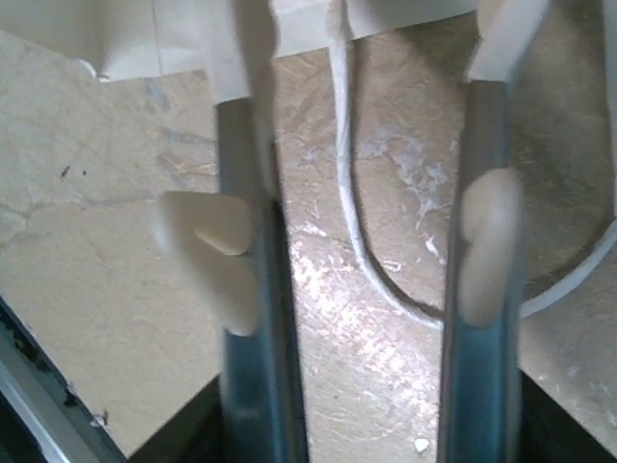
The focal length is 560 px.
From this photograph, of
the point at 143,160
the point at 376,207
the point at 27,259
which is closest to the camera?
the point at 376,207

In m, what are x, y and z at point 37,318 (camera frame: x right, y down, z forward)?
(-0.102, 0.033, 0.223)

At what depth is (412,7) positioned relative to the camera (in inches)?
6.05

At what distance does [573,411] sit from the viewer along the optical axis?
147mm

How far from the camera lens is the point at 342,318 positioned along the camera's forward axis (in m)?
0.172

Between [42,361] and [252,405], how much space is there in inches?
7.61

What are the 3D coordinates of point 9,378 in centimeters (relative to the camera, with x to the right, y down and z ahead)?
(-11.9, 5.9, 23.7)

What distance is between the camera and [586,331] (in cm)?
14.3

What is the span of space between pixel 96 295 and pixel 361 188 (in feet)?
0.357

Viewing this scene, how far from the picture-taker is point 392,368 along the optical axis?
6.56 inches

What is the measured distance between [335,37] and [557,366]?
0.113 metres

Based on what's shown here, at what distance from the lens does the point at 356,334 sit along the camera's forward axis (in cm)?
17.0

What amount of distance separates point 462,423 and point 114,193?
0.534ft

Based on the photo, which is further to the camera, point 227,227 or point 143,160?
point 143,160

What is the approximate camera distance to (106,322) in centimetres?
21.0

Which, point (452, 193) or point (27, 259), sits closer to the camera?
point (452, 193)

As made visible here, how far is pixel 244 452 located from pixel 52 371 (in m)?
0.188

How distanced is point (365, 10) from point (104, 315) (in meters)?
0.140

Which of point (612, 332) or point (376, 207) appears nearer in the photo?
point (612, 332)

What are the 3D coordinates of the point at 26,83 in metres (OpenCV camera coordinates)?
(-0.105, -0.056, 0.216)

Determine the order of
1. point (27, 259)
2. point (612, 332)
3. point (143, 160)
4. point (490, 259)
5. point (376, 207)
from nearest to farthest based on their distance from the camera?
point (490, 259) < point (612, 332) < point (376, 207) < point (143, 160) < point (27, 259)

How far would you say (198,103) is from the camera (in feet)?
0.609

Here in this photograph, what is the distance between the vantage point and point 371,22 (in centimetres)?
15.9
